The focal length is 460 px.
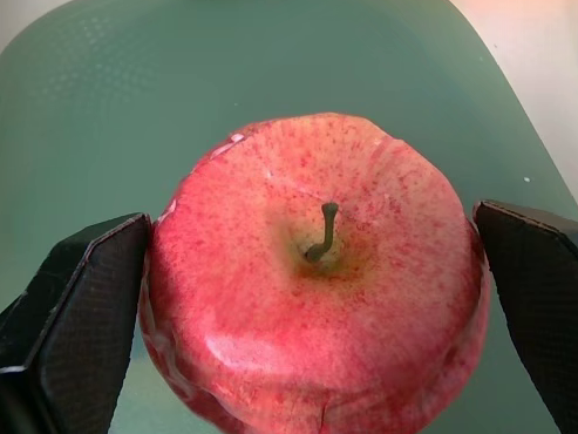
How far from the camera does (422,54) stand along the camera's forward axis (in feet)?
0.661

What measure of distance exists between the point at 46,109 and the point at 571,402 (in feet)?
0.623

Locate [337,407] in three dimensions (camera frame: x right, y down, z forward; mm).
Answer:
(7, 30, 75)

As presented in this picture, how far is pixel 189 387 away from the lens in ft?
0.264

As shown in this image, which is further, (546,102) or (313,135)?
(546,102)

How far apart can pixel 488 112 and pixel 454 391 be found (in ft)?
0.465

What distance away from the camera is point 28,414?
0.186ft

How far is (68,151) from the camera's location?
0.172 metres

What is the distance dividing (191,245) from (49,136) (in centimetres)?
12.1

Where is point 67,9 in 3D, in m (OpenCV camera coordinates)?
(-0.101, -0.095, 0.202)

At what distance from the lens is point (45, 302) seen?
0.201ft

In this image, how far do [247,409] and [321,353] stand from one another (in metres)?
0.015

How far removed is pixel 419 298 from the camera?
0.271ft

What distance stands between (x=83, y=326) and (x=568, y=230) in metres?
0.075

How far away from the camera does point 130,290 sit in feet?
0.276

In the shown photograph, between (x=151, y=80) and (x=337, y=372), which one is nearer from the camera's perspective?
(x=337, y=372)

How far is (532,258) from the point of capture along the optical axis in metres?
0.080

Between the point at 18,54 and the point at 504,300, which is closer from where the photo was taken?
the point at 504,300

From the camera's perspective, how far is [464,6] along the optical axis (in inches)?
8.45

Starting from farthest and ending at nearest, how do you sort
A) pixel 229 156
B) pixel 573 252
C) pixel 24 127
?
pixel 24 127 > pixel 229 156 > pixel 573 252

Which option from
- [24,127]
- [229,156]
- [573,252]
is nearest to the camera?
[573,252]

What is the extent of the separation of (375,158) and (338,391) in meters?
0.047

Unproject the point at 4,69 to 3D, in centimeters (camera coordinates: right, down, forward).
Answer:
(-12.1, -6.2, 18.7)
